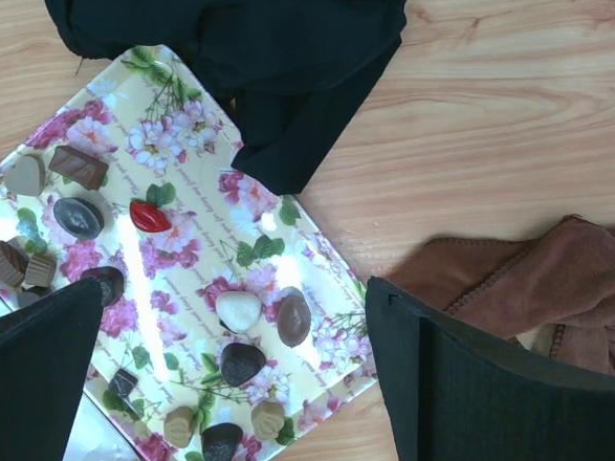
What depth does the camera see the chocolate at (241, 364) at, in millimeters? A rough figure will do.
Roughly 327 mm

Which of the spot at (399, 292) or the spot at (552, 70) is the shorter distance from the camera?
The spot at (399, 292)

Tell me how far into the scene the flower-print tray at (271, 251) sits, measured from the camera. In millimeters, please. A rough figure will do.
Roughly 334 mm

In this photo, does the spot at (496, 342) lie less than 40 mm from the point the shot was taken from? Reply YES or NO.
NO

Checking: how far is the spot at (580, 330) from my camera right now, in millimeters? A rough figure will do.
Roughly 349 mm

